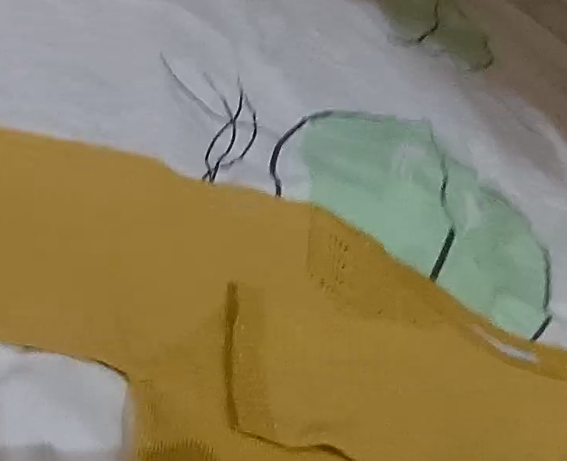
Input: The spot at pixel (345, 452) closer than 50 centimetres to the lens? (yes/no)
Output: yes
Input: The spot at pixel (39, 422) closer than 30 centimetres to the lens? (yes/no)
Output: yes
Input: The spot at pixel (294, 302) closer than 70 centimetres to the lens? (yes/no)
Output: yes
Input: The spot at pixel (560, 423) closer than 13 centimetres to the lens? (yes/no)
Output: no
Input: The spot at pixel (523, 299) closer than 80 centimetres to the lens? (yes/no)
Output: yes
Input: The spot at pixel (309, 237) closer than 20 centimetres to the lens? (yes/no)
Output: no
